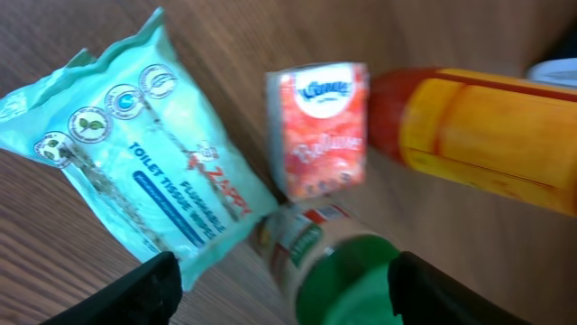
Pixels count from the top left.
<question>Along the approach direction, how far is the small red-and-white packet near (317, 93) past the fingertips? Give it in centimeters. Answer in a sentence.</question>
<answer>Along the tool axis, the small red-and-white packet near (317, 93) sits beyond the tool tip by 8.5 cm.</answer>
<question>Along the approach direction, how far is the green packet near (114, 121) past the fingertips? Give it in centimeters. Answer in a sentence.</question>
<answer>Along the tool axis, the green packet near (114, 121) sits beyond the tool tip by 3.3 cm.</answer>
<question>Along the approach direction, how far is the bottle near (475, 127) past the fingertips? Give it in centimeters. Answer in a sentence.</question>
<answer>Along the tool axis, the bottle near (475, 127) sits beyond the tool tip by 4.9 cm.</answer>
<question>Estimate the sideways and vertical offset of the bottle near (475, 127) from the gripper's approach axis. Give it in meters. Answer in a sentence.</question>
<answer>The in-plane displacement from the gripper axis to the bottle near (475, 127) amounts to 0.081 m right and 0.031 m up.</answer>
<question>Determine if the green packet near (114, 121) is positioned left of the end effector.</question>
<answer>Yes.</answer>
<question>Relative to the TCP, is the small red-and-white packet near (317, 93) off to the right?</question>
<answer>Yes.</answer>
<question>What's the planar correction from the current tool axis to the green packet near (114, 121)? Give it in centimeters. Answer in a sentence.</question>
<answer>In gripper coordinates, pointing the fingers straight at the green packet near (114, 121) calls for a shift of 6.4 cm left and 3.8 cm up.</answer>
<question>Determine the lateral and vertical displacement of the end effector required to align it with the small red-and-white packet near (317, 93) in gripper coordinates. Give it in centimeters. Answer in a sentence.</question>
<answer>Aligning the claw with the small red-and-white packet near (317, 93) in gripper coordinates takes 1.6 cm right and 3.7 cm up.</answer>
